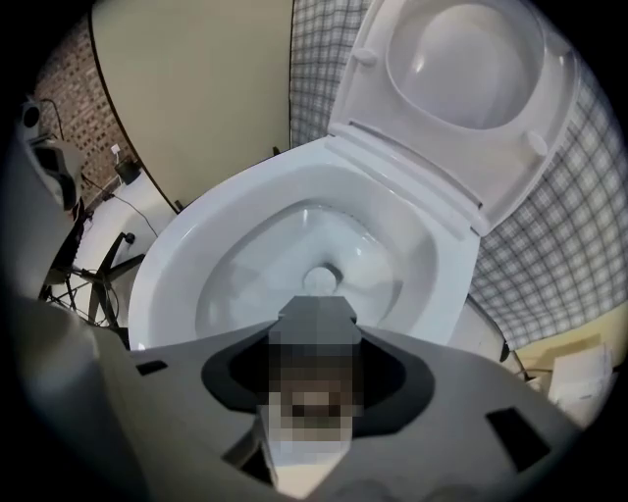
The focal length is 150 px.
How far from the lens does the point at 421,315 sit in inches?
4.99

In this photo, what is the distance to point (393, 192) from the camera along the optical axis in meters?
0.221

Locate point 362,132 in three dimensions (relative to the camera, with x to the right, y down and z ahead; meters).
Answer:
(0.095, -0.234, 0.245)

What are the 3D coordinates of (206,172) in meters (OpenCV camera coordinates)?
(-0.607, -0.433, 0.665)

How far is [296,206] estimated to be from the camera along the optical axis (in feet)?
1.055

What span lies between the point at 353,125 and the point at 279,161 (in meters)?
0.180

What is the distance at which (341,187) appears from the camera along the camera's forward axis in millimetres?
273

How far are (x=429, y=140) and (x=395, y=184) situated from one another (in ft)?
0.333

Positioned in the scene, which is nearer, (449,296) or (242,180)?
(449,296)

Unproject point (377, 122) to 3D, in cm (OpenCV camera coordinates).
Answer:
(11.8, -24.2, 21.7)

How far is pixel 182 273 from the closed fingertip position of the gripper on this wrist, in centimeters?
16.7

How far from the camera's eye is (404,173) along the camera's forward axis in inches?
8.60

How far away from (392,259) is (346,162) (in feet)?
0.676

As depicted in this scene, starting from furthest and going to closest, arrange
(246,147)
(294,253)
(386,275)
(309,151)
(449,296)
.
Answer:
1. (246,147)
2. (294,253)
3. (386,275)
4. (309,151)
5. (449,296)

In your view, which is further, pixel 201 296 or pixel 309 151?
pixel 309 151

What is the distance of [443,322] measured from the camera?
122 millimetres

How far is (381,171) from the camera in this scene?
0.223 m

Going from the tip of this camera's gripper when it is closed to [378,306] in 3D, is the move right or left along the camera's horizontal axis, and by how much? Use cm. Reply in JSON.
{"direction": "right", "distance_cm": 13.1}

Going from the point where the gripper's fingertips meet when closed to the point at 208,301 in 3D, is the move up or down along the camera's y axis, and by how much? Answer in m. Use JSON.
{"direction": "down", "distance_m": 0.035}

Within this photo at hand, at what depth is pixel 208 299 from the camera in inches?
8.25

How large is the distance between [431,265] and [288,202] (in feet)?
0.835

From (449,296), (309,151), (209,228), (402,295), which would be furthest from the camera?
(309,151)

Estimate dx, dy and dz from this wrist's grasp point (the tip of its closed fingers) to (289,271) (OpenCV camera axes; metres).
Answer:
(-0.052, -0.001, 0.239)

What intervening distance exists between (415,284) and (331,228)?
223 millimetres

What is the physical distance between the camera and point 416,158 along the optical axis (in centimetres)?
20.9

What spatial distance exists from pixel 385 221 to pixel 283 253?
0.752 ft

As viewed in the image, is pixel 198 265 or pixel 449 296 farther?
pixel 198 265
